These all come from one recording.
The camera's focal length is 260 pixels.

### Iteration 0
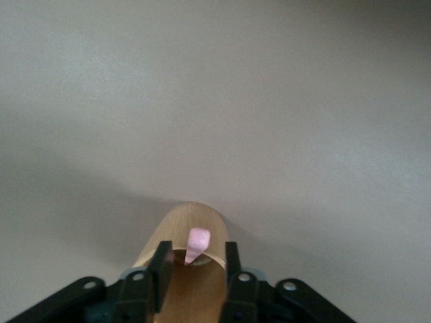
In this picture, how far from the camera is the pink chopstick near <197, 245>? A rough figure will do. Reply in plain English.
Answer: Somewhere near 0.18 metres.

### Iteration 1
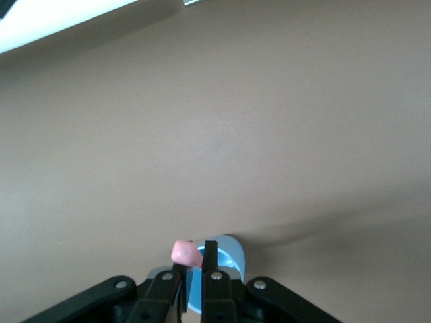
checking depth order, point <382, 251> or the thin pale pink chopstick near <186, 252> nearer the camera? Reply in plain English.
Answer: The thin pale pink chopstick near <186, 252>, by the look of it.
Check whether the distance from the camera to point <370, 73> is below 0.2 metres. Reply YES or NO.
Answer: NO
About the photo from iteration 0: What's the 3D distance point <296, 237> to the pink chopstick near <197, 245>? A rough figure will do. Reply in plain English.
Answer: ~0.17 metres
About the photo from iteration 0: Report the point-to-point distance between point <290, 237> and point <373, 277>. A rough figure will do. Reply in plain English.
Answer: Somewhere around 0.12 metres.

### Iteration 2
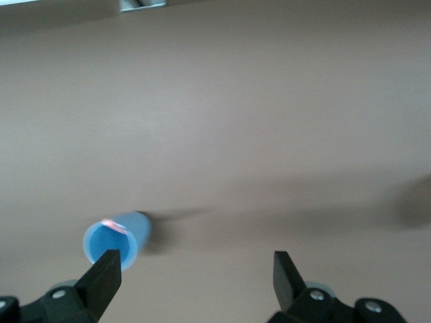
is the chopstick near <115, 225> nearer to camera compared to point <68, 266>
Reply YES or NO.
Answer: YES
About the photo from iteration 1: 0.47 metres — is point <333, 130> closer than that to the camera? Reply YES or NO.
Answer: YES
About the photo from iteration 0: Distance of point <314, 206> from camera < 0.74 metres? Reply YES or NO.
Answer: YES
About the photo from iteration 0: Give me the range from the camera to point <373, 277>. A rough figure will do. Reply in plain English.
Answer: Maybe 0.32 metres.
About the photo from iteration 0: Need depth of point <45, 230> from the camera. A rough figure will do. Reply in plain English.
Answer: Approximately 0.30 metres.
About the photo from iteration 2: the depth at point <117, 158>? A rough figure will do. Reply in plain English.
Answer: About 0.49 metres.
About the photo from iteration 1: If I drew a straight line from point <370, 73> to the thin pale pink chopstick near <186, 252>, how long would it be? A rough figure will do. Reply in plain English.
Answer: approx 0.36 metres
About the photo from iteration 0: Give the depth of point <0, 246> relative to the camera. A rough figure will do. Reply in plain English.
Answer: The camera is 0.30 metres from point <0, 246>.
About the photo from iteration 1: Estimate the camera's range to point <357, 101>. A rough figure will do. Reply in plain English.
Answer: Close to 0.36 metres.
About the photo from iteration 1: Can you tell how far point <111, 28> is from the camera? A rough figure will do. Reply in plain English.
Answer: About 0.45 metres from the camera.
